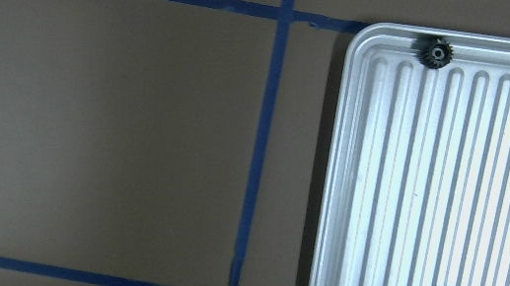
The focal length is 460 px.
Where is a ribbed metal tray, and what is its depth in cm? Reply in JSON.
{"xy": [444, 193], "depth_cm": 37.1}
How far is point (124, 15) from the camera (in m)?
0.356
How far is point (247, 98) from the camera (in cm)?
36.4
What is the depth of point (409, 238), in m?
0.377
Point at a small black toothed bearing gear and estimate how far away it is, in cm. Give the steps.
Pixel: (435, 55)
Opposite edges: (426, 65), (448, 43)
Size in pixels = √((448 - 426)² + (65 - 43)²) = 31 px
Actual size ≈ 2.3 cm
Distance from the camera = focal length · actual size / size in pixels = 460 · 2.3 / 31 = 34.1 cm
